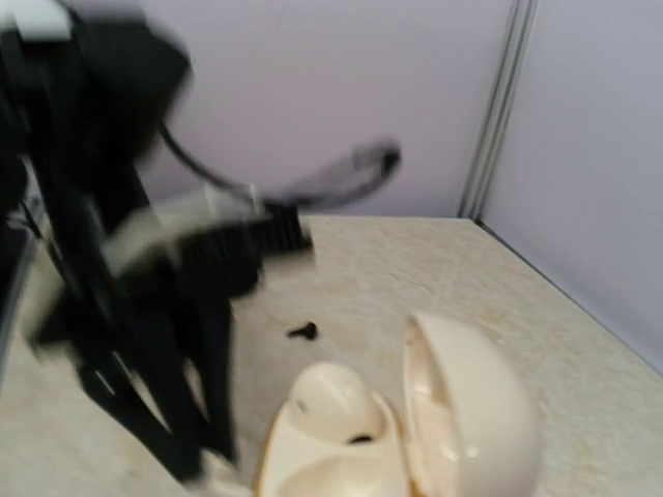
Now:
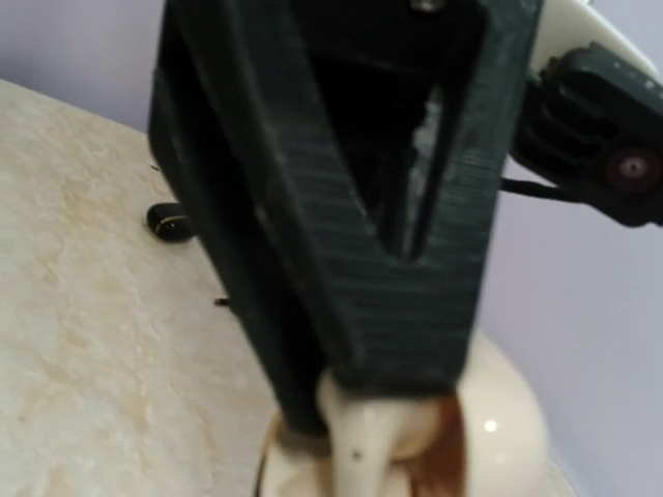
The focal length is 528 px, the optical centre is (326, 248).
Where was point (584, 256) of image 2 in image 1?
[636, 175]
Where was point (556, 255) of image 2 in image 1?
[610, 184]
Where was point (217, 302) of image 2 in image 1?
[289, 336]
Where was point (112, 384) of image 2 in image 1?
hidden
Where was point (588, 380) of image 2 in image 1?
out of view
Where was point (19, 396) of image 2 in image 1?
[128, 457]
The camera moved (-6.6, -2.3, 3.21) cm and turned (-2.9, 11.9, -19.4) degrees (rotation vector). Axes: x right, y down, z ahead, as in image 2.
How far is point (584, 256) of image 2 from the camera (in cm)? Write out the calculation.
In image 1: (636, 175)
Lens distortion: too large to triangulate
Depth ≈ 69.9 cm
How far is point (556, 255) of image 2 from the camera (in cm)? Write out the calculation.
In image 1: (610, 184)
Lens distortion: too large to triangulate
Depth ≈ 73.5 cm
